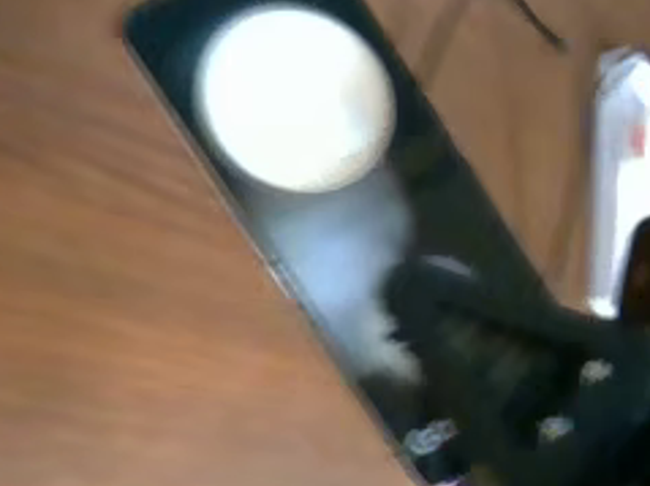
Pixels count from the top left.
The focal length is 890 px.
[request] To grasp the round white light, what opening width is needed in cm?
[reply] 5.6
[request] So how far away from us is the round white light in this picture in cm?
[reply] 25.0
